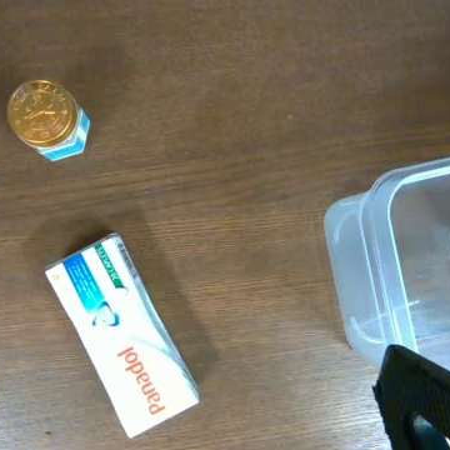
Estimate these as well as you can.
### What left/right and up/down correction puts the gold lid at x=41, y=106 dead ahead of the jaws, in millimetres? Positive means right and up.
[-84, 31]

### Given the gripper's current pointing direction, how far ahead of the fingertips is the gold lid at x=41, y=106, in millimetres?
173

